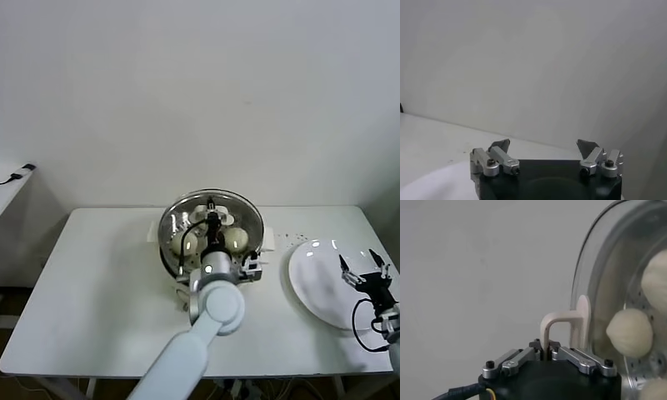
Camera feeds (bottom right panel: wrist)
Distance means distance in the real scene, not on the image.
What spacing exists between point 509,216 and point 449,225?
163 millimetres

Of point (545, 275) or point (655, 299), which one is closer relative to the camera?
point (655, 299)

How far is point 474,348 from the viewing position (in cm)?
52.0

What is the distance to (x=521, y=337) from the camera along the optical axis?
51.4cm

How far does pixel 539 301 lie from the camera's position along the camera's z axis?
0.50m

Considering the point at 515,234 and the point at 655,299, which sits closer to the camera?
the point at 655,299

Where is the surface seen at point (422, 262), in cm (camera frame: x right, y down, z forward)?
(-30.9, -10.5, 49.4)

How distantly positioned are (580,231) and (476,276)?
1.002 ft

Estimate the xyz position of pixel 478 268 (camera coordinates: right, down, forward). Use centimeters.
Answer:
(-15.0, -8.7, 49.0)

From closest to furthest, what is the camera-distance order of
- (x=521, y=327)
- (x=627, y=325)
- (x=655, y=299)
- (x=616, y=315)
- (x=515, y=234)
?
(x=655, y=299)
(x=627, y=325)
(x=616, y=315)
(x=515, y=234)
(x=521, y=327)

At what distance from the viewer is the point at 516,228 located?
18.44 inches

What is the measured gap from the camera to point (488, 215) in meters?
0.47

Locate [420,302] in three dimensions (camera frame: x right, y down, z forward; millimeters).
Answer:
(-324, 7, 509)

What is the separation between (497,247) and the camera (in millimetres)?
479

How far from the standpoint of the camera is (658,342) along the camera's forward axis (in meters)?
0.24

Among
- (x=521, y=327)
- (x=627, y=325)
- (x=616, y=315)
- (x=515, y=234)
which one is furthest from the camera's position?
(x=521, y=327)

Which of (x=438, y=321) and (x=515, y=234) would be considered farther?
(x=438, y=321)

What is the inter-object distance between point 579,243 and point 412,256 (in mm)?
459

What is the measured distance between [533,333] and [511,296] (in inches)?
4.85

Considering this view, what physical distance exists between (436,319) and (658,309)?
1.734ft

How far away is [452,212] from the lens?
0.47 metres

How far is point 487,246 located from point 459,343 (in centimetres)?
29.0

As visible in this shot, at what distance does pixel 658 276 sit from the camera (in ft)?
0.60
